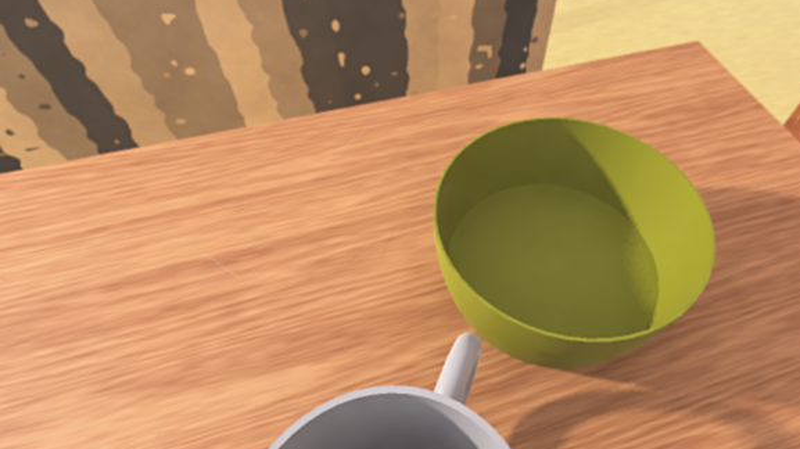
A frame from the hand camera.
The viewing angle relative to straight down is 36 degrees.
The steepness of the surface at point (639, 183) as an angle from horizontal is 82 degrees.
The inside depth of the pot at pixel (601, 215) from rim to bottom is 4.7 centimetres.
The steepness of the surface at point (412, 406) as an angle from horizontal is 88 degrees.
